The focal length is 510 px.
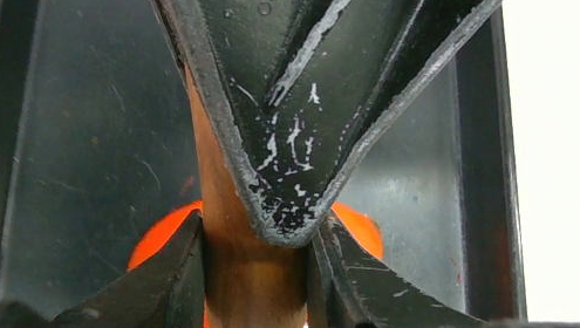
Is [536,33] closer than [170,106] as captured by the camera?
No

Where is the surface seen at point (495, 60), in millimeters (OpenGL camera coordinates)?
(102, 52, -256)

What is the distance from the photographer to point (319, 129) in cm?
9.8

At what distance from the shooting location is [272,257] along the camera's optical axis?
0.12 metres

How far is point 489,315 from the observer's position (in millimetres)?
242

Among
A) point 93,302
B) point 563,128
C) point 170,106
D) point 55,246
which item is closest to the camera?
point 93,302

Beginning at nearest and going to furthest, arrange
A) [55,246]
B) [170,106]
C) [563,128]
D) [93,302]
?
[93,302] → [55,246] → [170,106] → [563,128]

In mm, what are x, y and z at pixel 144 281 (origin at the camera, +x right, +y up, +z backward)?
(-26, -21, -90)

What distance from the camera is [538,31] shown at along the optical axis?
0.965 ft

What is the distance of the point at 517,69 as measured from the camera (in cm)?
28.5

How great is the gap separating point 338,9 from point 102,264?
0.573 feet

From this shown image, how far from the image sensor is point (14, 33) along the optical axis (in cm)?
21.8

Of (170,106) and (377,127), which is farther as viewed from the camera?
(170,106)

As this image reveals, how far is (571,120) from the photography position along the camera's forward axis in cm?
28.7

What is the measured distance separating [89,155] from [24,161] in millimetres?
28

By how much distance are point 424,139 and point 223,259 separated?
6.60 inches

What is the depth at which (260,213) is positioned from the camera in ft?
0.33

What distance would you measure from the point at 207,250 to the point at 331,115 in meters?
0.05

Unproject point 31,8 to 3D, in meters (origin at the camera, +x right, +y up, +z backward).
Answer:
(-0.121, 0.072, -0.227)

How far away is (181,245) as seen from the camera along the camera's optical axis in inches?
4.37

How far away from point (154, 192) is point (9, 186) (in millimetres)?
62

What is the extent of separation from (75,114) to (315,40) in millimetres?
174

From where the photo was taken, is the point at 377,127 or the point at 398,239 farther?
the point at 398,239
